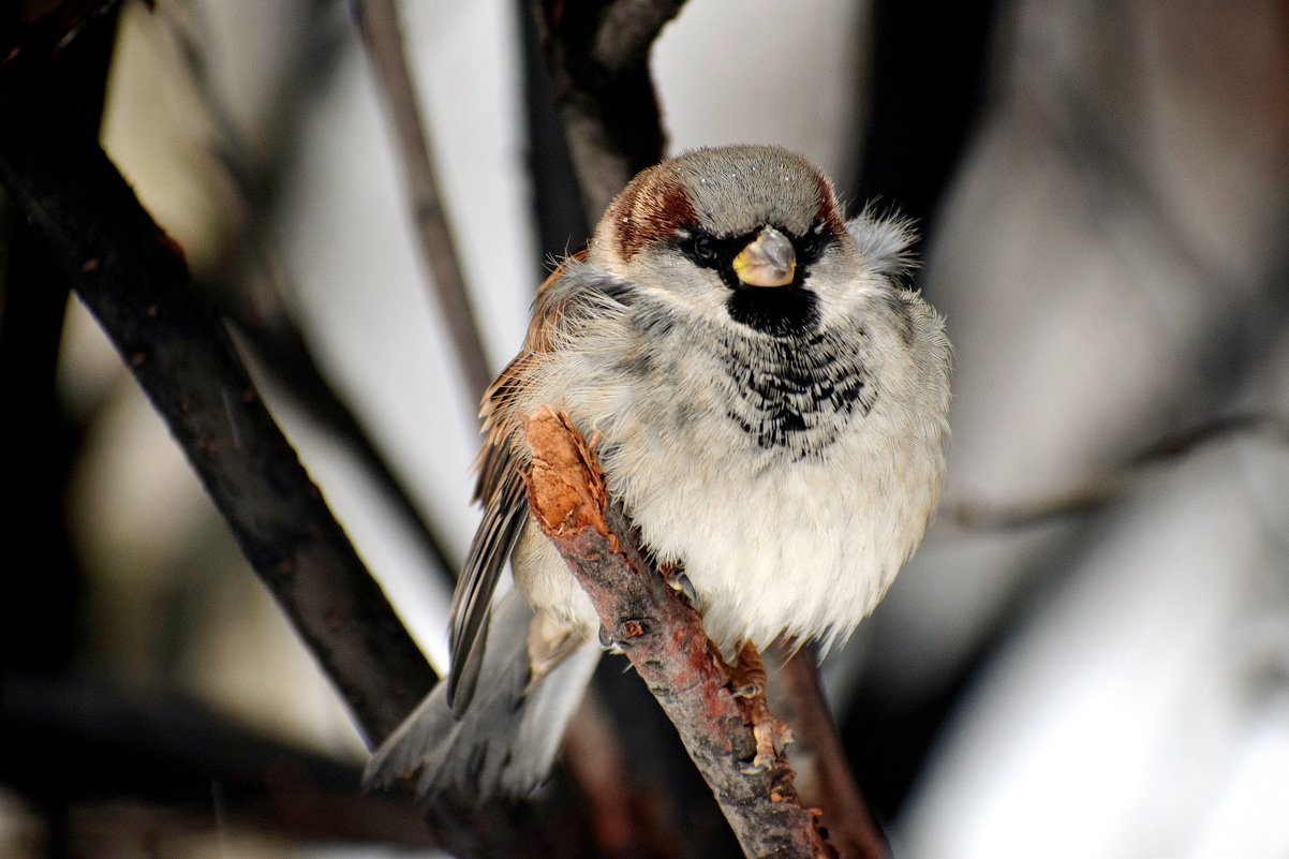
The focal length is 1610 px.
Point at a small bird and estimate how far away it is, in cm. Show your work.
Position in the image: (695, 445)
Opposite edges: (432, 796), (865, 213)
Apparent span = √((865 - 432)² + (796 - 213)²) = 726 px
Actual span ≈ 12.0 cm
Depth = focal length · actual span / apparent span = 1610 · 12.0 / 726 = 26.6 cm
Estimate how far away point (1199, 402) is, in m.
0.360
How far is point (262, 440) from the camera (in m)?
0.280
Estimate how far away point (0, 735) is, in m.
0.330
